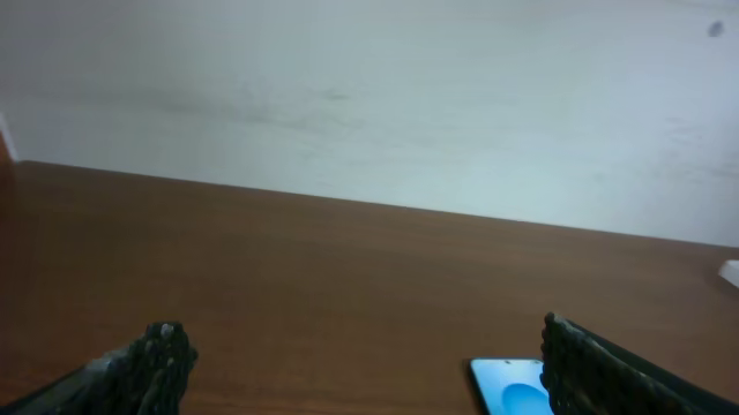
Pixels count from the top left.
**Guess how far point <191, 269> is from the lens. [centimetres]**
around 42.3 cm

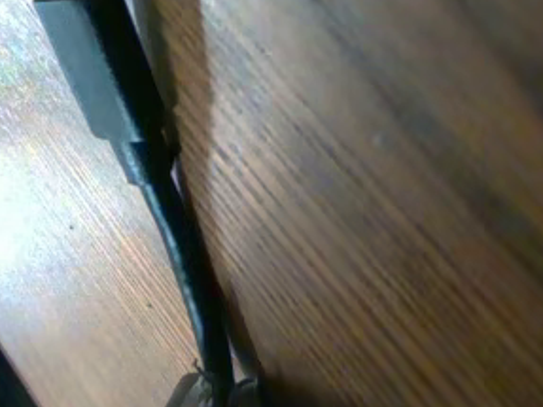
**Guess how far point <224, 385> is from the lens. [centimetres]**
around 9.1 cm

